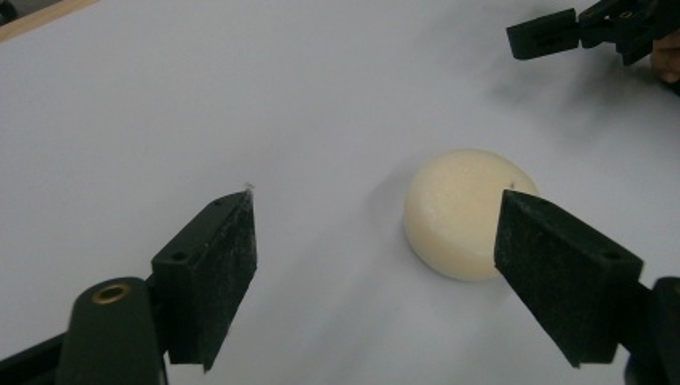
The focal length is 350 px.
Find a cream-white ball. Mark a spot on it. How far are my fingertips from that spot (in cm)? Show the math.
Where the fingertips would meet: at (369, 215), depth ≈ 11.4 cm
Cream-white ball: at (451, 206), depth ≈ 16.2 cm
Ahead = object depth − fingertip depth = 16.2 − 11.4 = 4.8 cm
Right of the fingertips ≈ 4.2 cm
Down from the fingertips ≈ -0.1 cm
Distance = √(ahead² + right² + down²) = √(4.8² + 4.2² + (-0.1)²) = 6.4 cm
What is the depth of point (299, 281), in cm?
18.0
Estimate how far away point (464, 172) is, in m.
0.170
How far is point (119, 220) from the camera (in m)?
0.200
